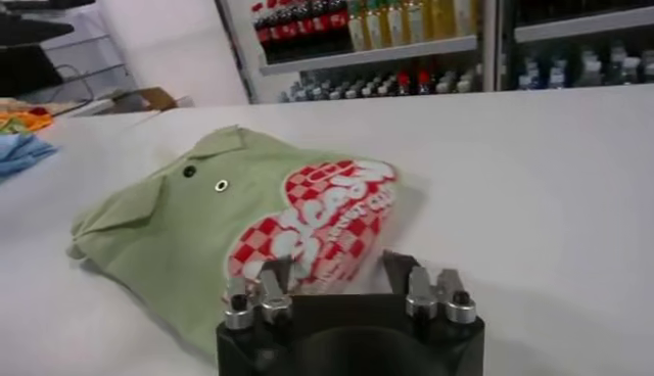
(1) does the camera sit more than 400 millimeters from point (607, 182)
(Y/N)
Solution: N
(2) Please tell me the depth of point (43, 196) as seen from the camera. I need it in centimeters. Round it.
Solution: 51
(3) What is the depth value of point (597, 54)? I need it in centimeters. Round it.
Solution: 102
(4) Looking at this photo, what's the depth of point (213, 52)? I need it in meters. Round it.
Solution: 2.28
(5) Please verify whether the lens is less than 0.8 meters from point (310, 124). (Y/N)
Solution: Y
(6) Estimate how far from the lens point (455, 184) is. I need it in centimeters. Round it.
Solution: 28
